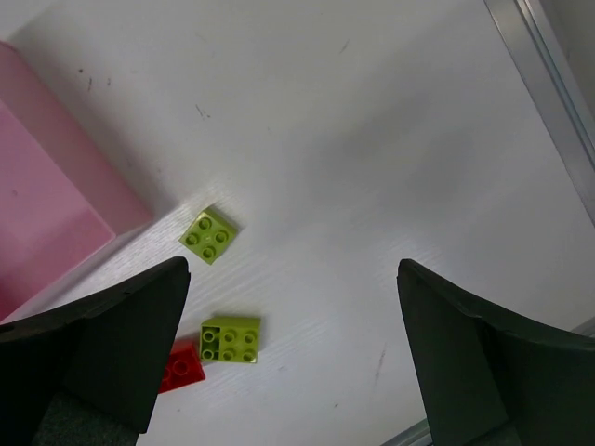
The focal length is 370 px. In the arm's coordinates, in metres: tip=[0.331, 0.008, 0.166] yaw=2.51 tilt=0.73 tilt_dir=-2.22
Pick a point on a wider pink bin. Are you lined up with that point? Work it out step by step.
Wider pink bin: at (56, 185)
Going straight down, the gripper lands at: (295, 218)
Gap right in the image ≈ -0.187 m
Gap up in the image ≈ 0.028 m
Image right, in the arm's axes = (cos(yaw), sin(yaw)) = (cos(2.51), sin(2.51)) = (-0.807, 0.590)
Image up, in the arm's axes = (-sin(yaw), cos(yaw)) = (-0.590, -0.807)
Move = gap right · image right + gap up · image up = -0.187 · (-0.807, 0.590) + 0.028 · (-0.590, -0.807) = (0.134, -0.133) m
Goal = tip + move = (0.331, 0.008) + (0.134, -0.133) = (0.465, -0.125) m
Length of the move = √(0.134² + (-0.133)²) = 0.189 m
Lined up (within 0.02 m)? 0.189 ≥ 0.02, so no
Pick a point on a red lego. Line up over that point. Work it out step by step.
Red lego: at (185, 364)
Going straight down, the gripper lands at: (295, 218)
Gap right in the image ≈ -0.090 m
Gap up in the image ≈ -0.118 m
Image right, in the arm's axes = (cos(yaw), sin(yaw)) = (cos(2.51), sin(2.51)) = (-0.807, 0.590)
Image up, in the arm's axes = (-sin(yaw), cos(yaw)) = (-0.590, -0.807)
Move = gap right · image right + gap up · image up = -0.090 · (-0.807, 0.590) + (-0.118) · (-0.590, -0.807) = (0.142, 0.042) m
Goal = tip + move = (0.331, 0.008) + (0.142, 0.042) = (0.473, 0.050) m
Length of the move = √(0.142² + 0.042²) = 0.148 m
Lined up before moving (within 0.02 m)? 0.148 ≥ 0.02, so no
